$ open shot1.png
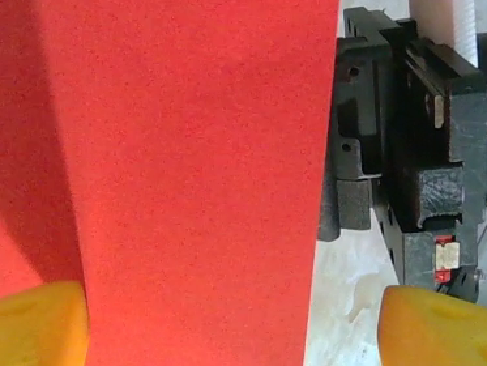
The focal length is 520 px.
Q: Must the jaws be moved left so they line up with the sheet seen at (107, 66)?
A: yes
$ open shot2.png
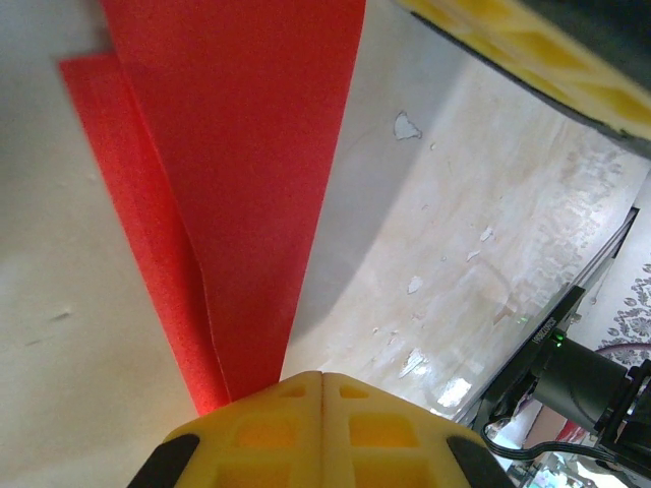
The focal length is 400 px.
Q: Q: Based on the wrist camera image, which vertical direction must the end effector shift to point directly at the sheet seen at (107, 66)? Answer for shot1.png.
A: up
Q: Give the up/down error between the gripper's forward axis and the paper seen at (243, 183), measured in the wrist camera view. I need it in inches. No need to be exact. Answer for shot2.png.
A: 2 inches up
